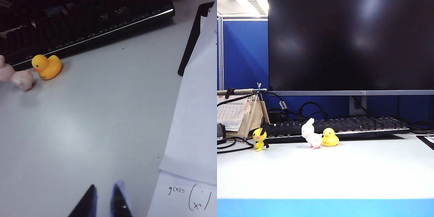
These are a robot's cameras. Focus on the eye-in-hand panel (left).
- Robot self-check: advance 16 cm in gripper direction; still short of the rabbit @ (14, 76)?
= Yes.
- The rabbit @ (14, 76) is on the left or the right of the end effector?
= left
